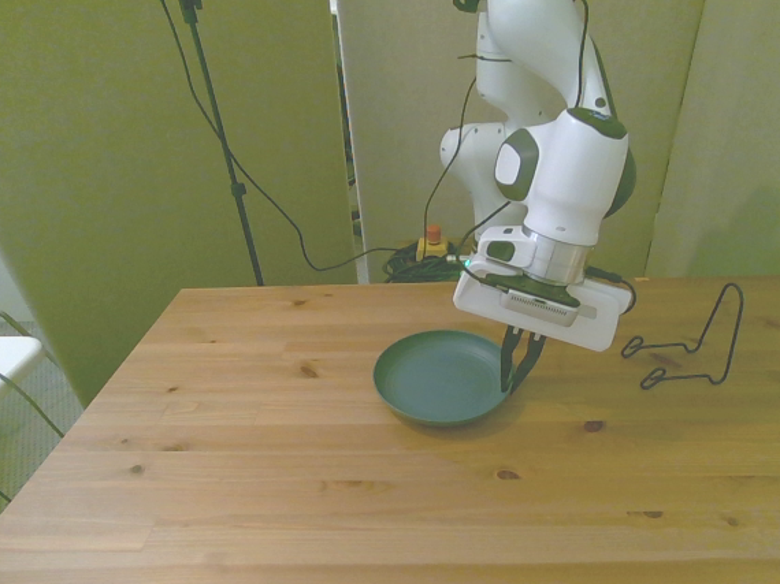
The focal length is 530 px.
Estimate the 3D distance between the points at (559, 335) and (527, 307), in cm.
5.2
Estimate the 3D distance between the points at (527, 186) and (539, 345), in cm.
19.5
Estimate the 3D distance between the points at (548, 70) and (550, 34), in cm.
4.9
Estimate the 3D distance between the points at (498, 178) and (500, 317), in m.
0.17
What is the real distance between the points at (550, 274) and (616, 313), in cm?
9.6
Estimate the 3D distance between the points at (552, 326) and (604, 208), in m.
0.15
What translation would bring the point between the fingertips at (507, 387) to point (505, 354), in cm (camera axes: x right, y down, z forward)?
-0.7, -4.6, -3.1
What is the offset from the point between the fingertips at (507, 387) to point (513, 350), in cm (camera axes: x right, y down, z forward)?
0.3, -5.1, -3.6
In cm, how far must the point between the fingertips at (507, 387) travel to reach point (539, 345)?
8.3
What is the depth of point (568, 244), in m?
0.57
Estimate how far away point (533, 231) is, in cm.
59.6
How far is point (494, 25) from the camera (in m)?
0.69
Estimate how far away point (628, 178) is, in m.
0.65
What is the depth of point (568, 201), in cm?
55.3
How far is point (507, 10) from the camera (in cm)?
67.1
